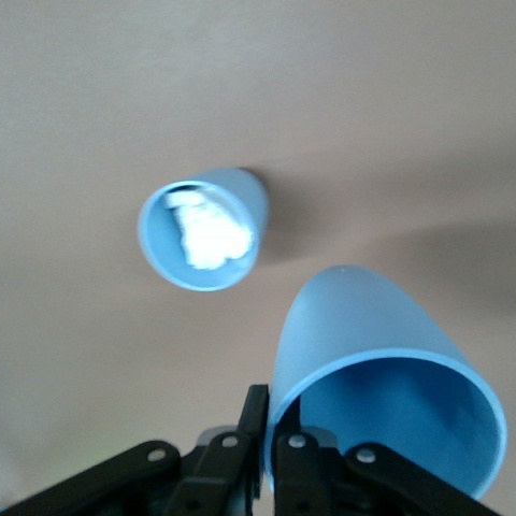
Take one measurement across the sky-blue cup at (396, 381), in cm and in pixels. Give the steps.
Actual size ≈ 7.0 cm
Endpoints: (273, 376), (488, 385)
Apparent size = sqrt((488 - 273)^2 + (385 - 376)^2) = 215 px
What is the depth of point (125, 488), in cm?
9.7
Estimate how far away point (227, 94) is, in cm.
33.7
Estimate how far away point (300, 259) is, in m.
0.389
